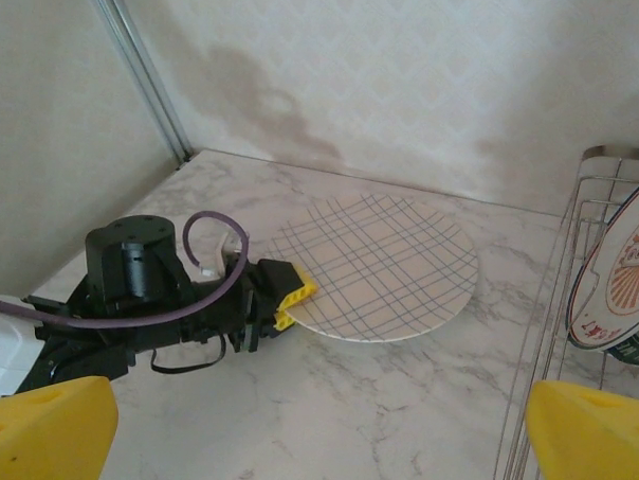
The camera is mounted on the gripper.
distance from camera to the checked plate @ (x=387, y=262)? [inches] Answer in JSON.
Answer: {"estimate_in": 19.8}
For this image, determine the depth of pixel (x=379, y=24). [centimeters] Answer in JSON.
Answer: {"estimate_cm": 46.9}
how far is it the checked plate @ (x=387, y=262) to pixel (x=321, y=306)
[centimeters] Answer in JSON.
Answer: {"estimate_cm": 10.0}
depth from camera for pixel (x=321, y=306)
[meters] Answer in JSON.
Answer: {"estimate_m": 0.467}
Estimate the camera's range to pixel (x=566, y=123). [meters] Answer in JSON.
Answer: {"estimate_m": 0.435}
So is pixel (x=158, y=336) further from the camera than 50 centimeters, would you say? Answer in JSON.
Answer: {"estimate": false}
